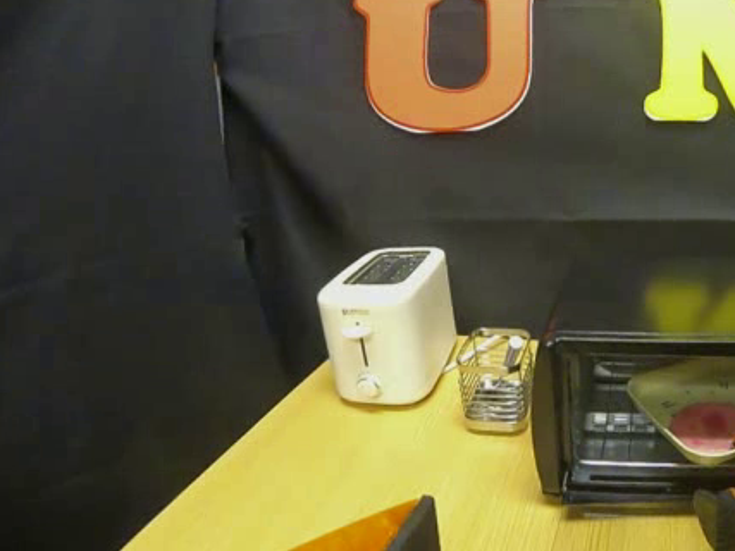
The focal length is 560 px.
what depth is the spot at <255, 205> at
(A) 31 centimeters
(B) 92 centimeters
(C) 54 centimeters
B
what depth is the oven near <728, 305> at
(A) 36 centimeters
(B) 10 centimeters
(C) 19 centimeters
A
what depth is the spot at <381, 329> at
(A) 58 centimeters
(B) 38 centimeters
A
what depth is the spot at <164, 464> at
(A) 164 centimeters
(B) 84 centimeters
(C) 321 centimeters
B
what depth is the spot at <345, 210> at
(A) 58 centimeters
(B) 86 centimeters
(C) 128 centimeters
B
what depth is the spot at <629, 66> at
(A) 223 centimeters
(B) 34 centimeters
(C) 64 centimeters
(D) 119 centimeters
C
